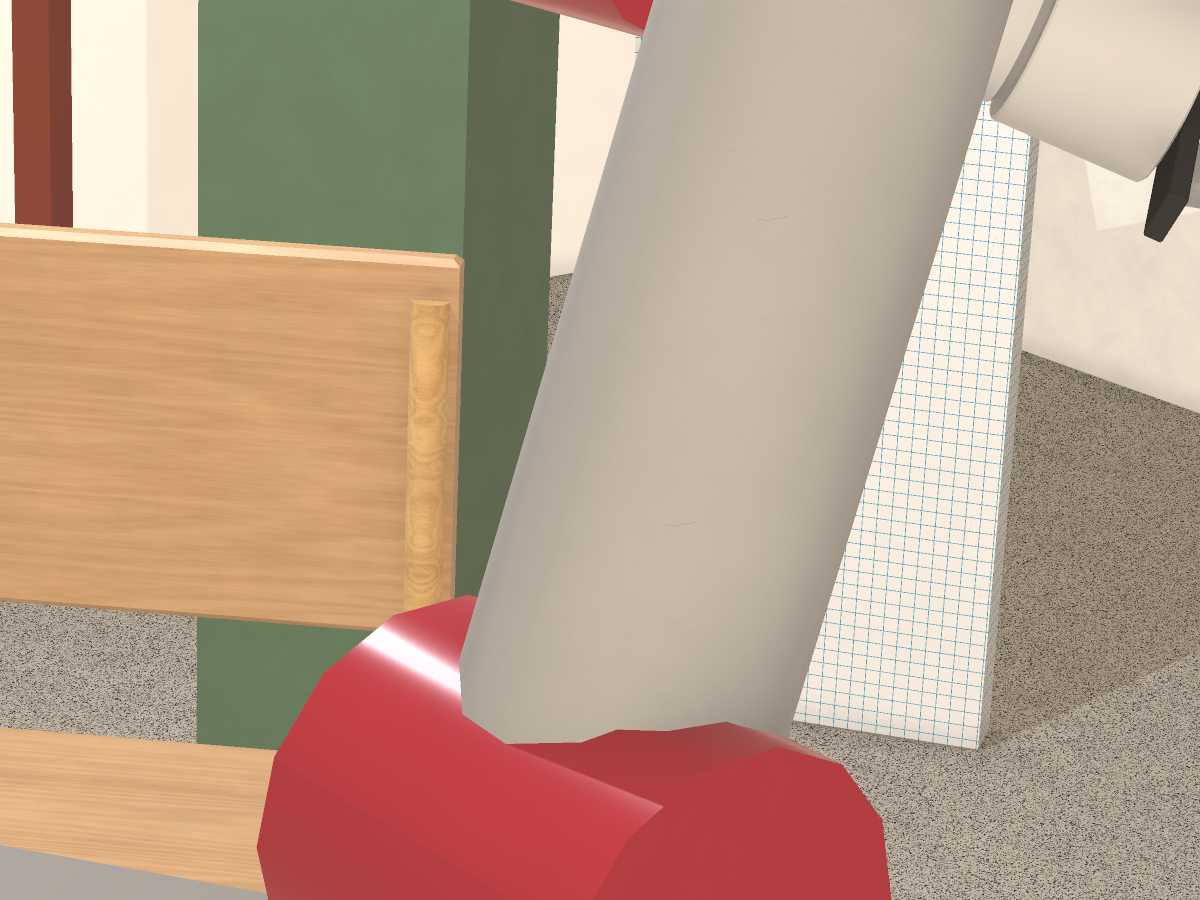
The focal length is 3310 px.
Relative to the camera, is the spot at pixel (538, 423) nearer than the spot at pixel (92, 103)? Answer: Yep
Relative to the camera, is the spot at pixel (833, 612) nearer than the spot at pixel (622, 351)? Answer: Nope
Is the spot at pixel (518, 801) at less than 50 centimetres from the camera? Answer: Nope
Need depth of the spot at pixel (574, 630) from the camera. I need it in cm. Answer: 77.9 centimetres
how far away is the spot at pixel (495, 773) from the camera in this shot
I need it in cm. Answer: 78.0 centimetres
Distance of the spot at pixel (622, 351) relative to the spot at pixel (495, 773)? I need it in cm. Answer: 10.4 centimetres
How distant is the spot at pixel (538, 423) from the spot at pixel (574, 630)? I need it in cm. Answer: 5.4 centimetres
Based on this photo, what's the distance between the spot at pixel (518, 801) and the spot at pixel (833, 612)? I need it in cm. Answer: 288.4 centimetres
